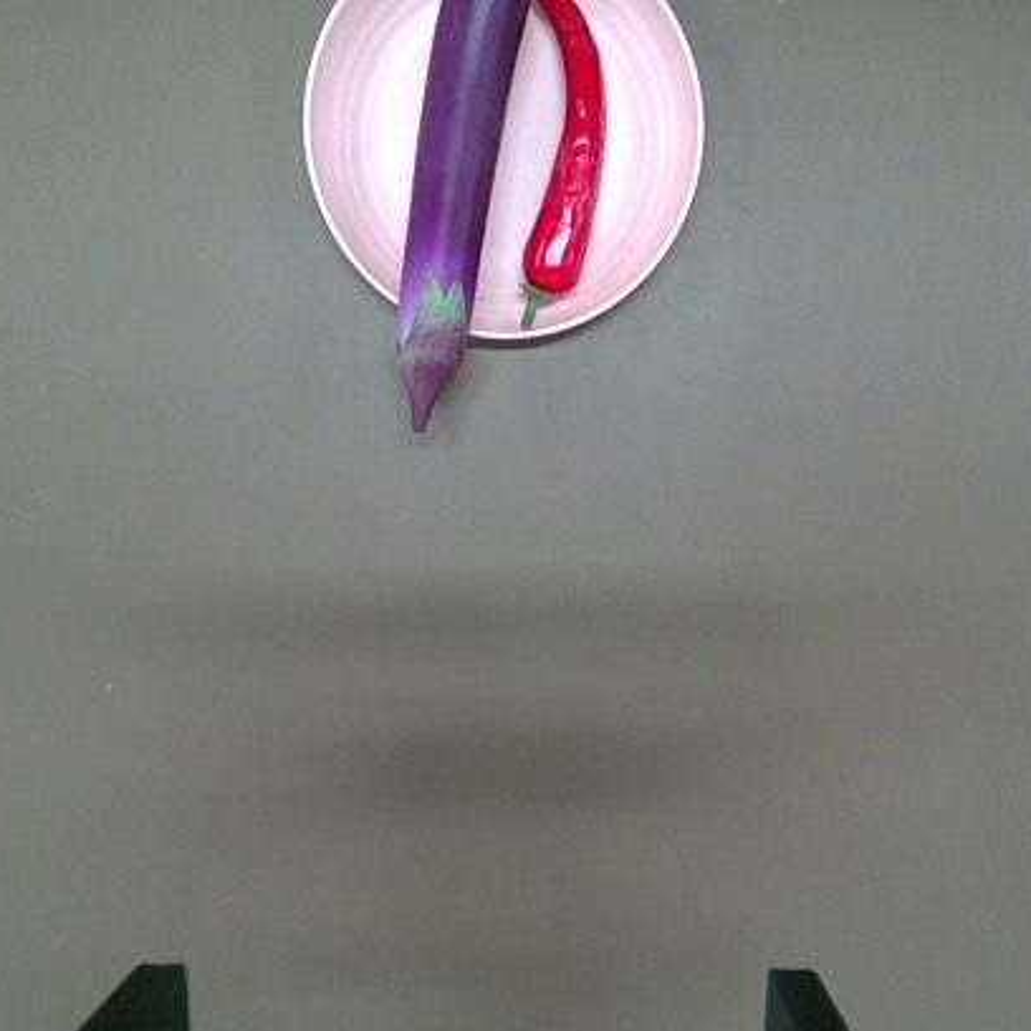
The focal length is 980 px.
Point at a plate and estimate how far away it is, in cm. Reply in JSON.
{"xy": [370, 61], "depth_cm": 48.6}
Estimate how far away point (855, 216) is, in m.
0.512
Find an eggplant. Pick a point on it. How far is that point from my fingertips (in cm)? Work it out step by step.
Where the fingertips would meet: at (482, 987), depth ≈ 16.4 cm
Eggplant: at (438, 241), depth ≈ 46.0 cm
Forward = object depth − fingertip depth = 46.0 − 16.4 = 29.6 cm
Right of the fingertips ≈ -3.9 cm
Down from the fingertips ≈ -23.9 cm
Straight-line distance = √(forward² + right² + down²) = √(29.6² + (-3.9)² + (-23.9)²) = 38.2 cm
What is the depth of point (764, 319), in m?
0.522
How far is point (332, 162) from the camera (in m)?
0.488
